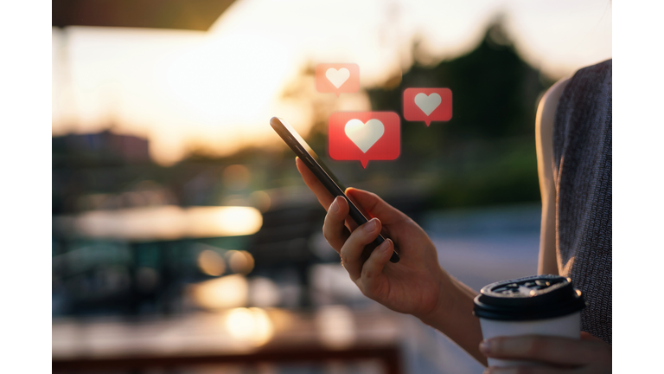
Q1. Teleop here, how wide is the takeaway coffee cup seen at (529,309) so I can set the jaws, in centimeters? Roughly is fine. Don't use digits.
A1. nine centimetres

